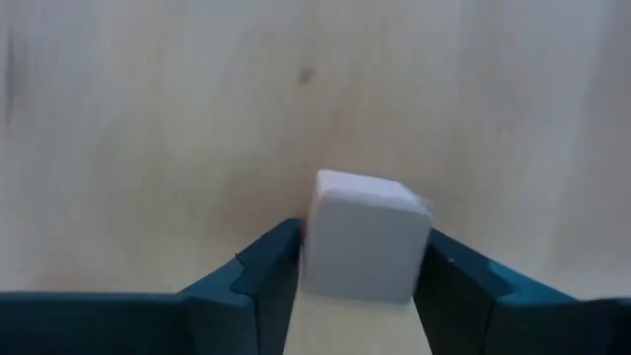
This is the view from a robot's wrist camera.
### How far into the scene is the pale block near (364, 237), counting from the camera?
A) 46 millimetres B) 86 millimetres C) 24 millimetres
B

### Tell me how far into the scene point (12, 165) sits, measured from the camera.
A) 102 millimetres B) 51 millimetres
A

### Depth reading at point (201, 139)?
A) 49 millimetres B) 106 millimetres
B

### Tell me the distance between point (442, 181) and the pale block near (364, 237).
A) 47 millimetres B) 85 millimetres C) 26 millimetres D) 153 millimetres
A

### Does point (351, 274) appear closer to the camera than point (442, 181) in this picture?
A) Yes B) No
A

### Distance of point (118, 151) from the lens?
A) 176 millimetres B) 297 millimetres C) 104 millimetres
C

